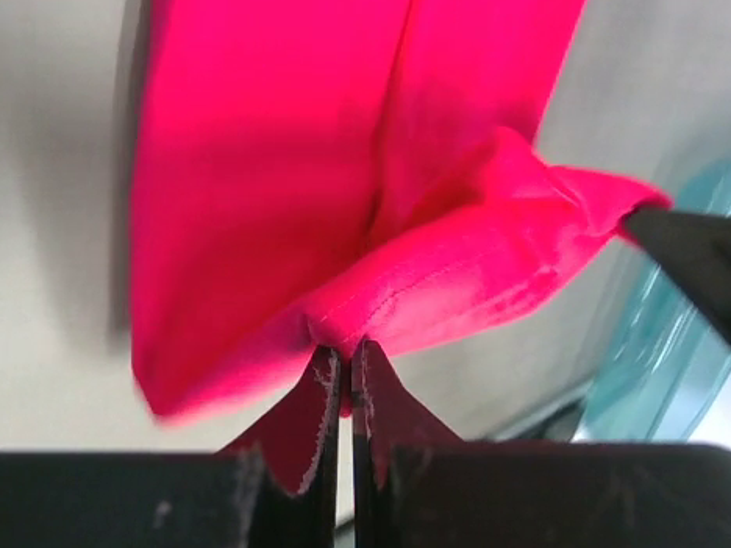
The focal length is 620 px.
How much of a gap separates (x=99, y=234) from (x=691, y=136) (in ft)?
1.56

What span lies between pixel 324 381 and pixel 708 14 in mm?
431

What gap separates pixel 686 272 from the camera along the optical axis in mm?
258

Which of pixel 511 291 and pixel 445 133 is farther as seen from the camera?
pixel 445 133

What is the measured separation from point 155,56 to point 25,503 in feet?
0.53

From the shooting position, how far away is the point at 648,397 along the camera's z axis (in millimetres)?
665

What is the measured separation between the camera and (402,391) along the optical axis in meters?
0.10

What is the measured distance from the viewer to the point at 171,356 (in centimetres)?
21.4

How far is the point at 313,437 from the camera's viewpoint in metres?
0.08

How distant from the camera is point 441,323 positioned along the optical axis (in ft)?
0.55

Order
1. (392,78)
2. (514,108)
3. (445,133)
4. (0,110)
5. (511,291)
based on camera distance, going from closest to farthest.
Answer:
(0,110) < (511,291) < (392,78) < (445,133) < (514,108)

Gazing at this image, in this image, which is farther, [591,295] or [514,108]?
[591,295]

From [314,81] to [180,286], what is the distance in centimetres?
8.4

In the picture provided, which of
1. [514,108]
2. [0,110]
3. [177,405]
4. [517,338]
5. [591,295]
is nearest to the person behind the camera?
[0,110]

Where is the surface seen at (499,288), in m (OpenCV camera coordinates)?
(0.040, 0.004, 0.185)

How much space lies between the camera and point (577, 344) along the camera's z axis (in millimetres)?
541

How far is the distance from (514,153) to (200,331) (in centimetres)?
12.9

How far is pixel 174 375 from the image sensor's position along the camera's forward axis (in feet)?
0.70

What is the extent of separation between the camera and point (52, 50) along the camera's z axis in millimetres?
152

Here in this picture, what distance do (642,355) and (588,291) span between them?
0.19m

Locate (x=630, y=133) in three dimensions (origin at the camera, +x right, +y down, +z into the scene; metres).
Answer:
(0.179, -0.095, 0.411)

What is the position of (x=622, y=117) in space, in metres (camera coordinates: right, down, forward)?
(0.165, -0.100, 0.390)
